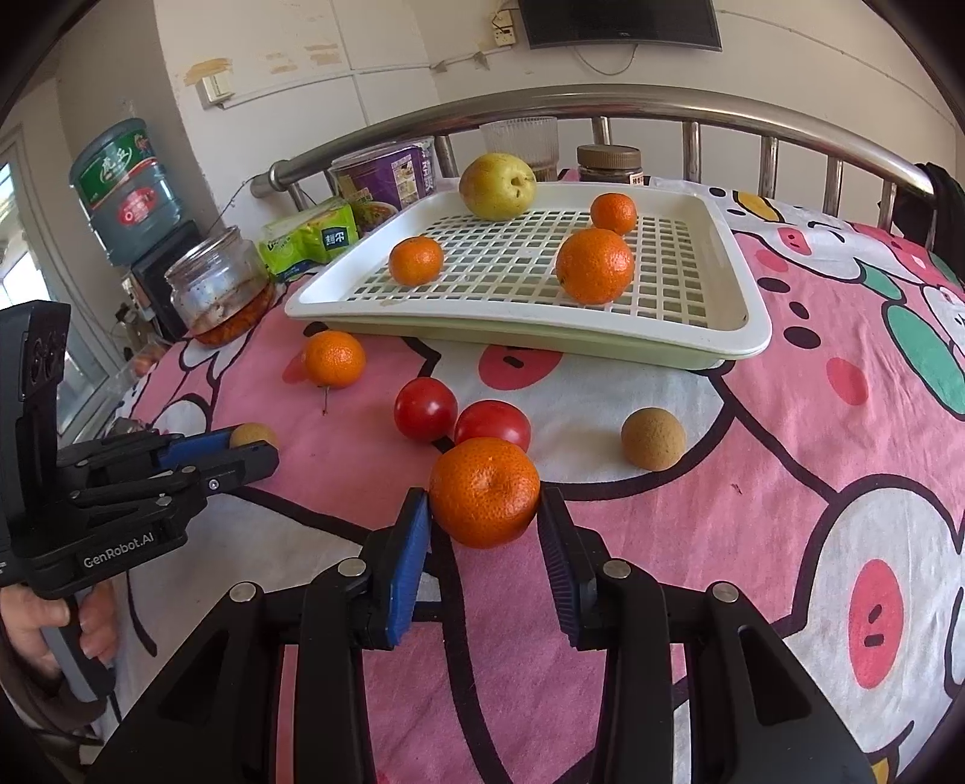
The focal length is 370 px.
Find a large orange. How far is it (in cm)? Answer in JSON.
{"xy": [484, 485], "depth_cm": 11.2}
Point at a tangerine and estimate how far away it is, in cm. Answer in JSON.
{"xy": [417, 257], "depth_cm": 24.4}
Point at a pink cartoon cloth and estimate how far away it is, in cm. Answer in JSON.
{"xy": [765, 518], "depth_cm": 11.1}
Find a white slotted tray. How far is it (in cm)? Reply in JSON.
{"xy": [692, 309], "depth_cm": 19.0}
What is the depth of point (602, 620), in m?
0.065
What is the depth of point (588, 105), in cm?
40.0
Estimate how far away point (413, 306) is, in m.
0.193
